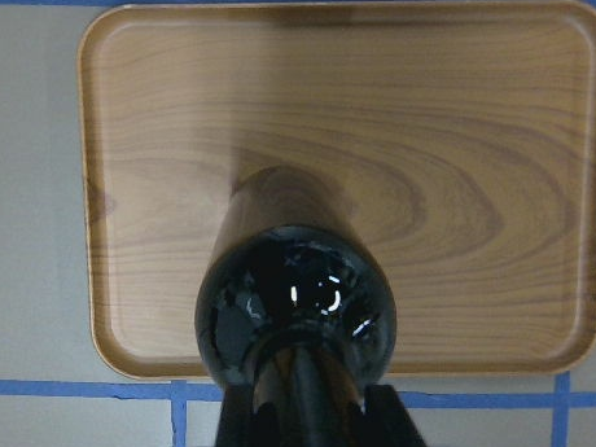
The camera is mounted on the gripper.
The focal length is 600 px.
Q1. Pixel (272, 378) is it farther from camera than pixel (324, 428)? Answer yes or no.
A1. yes

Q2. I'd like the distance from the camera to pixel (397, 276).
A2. 375 mm

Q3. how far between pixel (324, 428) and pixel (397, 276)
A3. 247 mm

